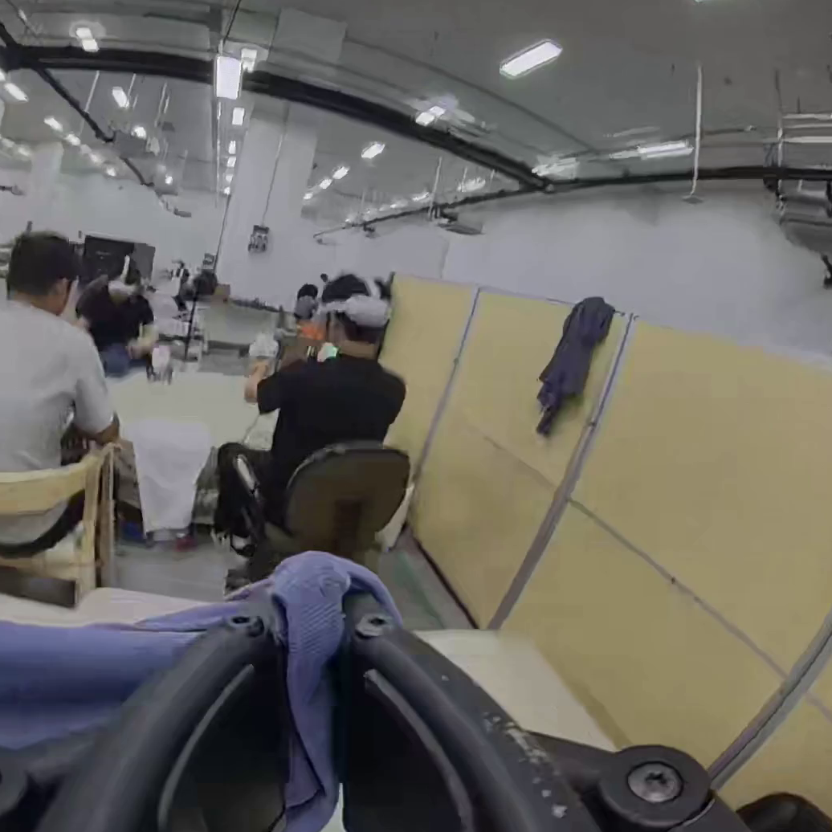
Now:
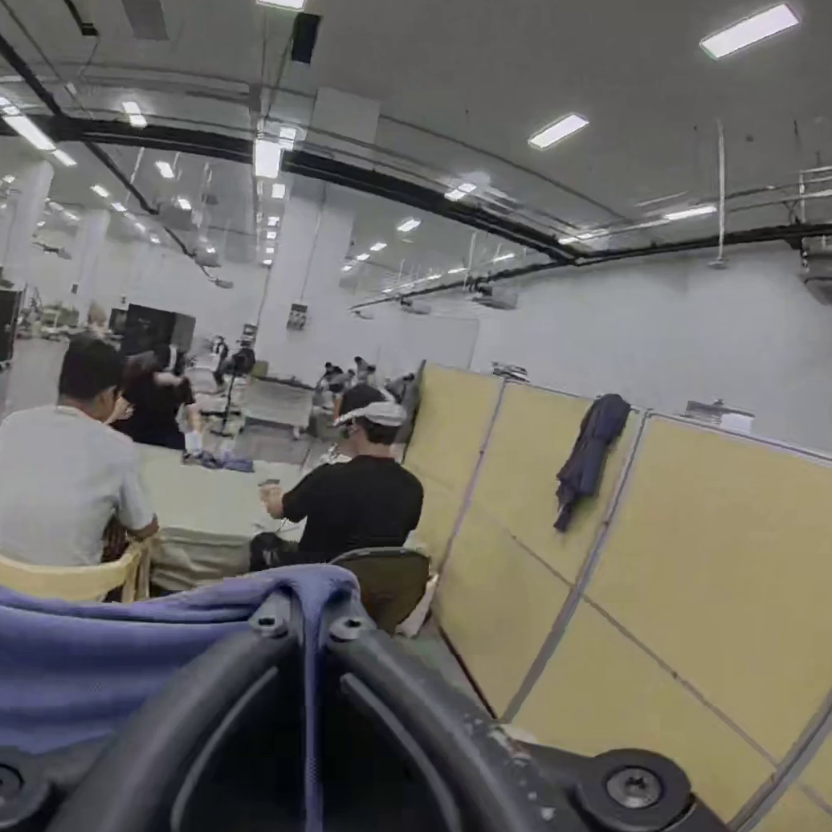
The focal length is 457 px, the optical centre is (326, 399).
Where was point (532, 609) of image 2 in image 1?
[515, 518]
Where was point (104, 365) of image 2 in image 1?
[58, 258]
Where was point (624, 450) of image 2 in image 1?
[609, 352]
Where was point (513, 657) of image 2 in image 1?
[496, 565]
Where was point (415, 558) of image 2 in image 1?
[395, 455]
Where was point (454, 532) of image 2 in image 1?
[430, 438]
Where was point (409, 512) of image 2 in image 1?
[389, 408]
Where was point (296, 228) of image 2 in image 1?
[257, 152]
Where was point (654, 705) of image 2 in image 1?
[651, 612]
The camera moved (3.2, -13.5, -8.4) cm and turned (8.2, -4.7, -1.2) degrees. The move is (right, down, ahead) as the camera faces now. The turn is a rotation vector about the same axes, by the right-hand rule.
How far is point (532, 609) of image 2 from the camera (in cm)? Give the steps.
Same point in image 1: (515, 518)
Lens distortion: too large to triangulate
Depth ≈ 159.9 cm
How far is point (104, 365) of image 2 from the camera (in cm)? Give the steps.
Same point in image 1: (58, 258)
Lens distortion: too large to triangulate
Depth ≈ 120.0 cm
